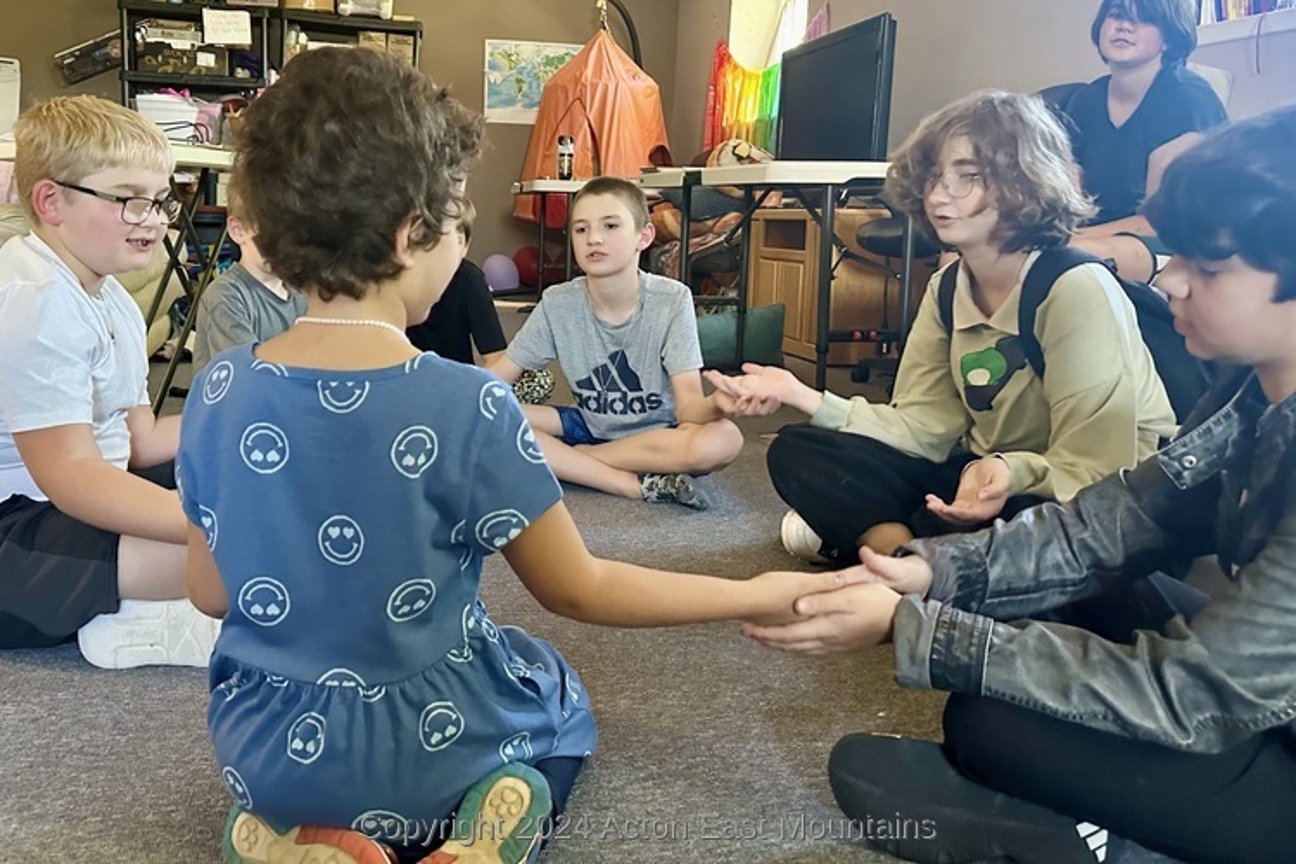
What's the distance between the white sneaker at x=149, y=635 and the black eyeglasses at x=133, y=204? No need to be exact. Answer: 59 centimetres
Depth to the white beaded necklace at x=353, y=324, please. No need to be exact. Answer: 166 centimetres
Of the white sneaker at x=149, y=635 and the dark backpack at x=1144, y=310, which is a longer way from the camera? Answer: The dark backpack
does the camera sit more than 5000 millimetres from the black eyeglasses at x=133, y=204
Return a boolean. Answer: False
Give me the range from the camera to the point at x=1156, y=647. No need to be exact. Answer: 168 centimetres
